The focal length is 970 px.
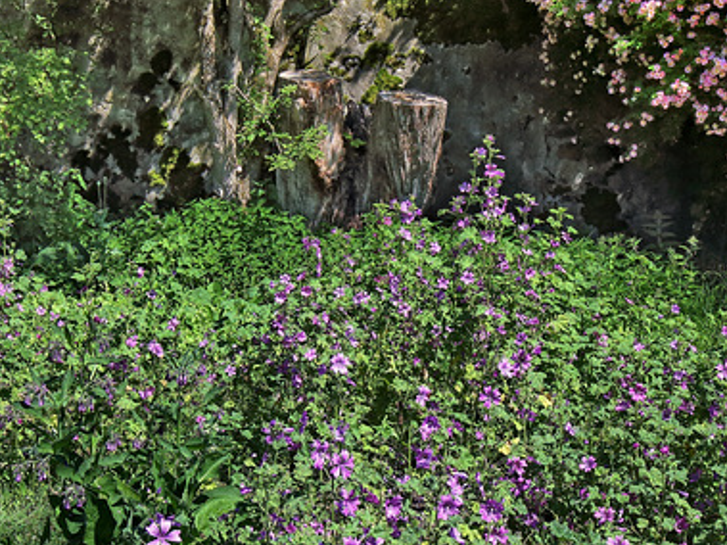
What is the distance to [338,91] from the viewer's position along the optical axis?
7083 mm

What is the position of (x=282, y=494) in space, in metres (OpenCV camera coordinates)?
(-0.22, 0.60, 2.61)

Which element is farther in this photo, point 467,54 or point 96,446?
point 467,54

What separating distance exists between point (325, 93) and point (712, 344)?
10.8ft

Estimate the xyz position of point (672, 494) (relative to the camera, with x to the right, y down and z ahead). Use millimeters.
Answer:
(878, 636, 2839)

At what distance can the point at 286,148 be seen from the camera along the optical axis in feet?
23.4

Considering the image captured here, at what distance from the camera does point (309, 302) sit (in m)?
3.91

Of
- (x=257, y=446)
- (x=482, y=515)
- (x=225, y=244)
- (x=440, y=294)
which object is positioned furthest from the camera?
(x=225, y=244)

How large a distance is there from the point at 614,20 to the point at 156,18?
3.77m

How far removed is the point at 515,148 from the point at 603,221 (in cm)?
93

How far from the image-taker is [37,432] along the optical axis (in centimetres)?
376

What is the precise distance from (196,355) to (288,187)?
376 cm

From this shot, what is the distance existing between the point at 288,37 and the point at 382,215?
2920mm

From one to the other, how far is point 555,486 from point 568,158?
532 centimetres

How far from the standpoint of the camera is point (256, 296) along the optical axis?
5.70 meters

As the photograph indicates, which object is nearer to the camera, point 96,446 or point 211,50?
point 96,446

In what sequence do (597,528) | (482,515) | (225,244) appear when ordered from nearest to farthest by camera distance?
(482,515)
(597,528)
(225,244)

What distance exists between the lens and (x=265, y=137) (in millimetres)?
7544

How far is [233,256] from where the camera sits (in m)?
6.50

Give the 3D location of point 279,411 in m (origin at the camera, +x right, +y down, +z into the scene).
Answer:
(-0.30, 0.50, 3.44)

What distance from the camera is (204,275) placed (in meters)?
6.22

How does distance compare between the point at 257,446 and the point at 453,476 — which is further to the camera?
the point at 257,446

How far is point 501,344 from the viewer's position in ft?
12.7
